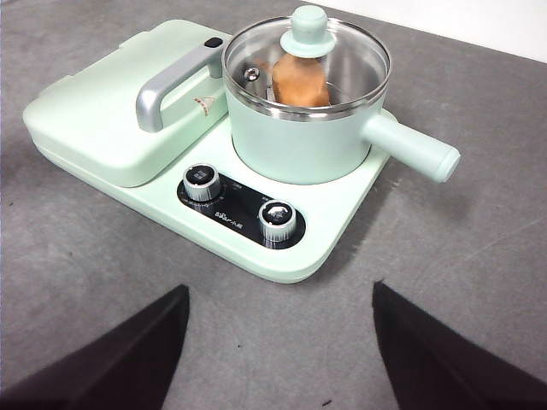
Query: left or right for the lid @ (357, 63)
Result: right
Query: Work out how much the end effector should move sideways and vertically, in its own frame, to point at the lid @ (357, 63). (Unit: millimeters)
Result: right by 75 millimeters, then up by 63 millimeters
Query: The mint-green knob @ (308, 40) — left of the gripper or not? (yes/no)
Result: no
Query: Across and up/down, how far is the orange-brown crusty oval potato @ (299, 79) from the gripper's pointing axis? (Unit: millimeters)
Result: right by 17 millimeters, then up by 51 millimeters
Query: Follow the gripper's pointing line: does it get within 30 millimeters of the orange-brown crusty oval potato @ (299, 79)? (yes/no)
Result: no
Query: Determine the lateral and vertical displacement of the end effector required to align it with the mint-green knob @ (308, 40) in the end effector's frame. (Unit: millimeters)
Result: right by 24 millimeters, then up by 83 millimeters
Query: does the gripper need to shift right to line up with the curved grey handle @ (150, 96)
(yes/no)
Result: no
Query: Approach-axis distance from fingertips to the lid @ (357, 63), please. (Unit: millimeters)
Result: 298 millimeters
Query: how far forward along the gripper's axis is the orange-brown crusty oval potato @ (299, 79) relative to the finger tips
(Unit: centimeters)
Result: 26.5 centimeters
